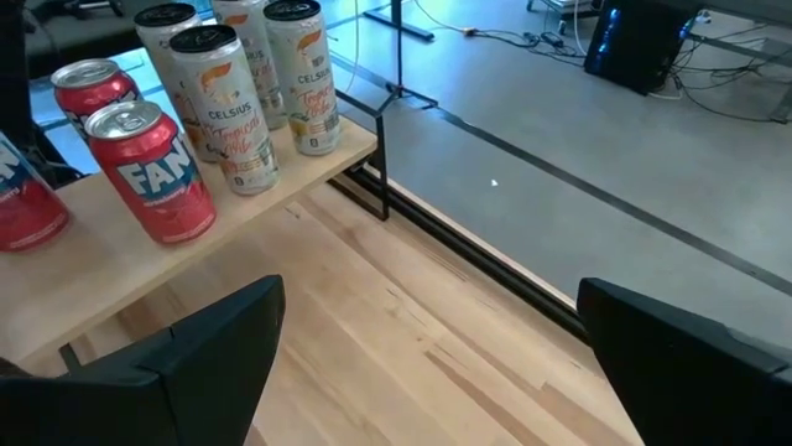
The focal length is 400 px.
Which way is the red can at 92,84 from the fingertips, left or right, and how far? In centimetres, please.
Left by 28.8 cm.
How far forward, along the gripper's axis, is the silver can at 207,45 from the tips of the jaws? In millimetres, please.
256 mm.
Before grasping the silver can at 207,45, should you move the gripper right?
No.
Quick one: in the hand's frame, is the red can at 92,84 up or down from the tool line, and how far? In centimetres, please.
Up by 4.7 cm.
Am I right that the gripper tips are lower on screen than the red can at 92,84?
Yes.
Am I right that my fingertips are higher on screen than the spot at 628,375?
Yes.
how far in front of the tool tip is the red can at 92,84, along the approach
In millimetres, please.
275 mm.
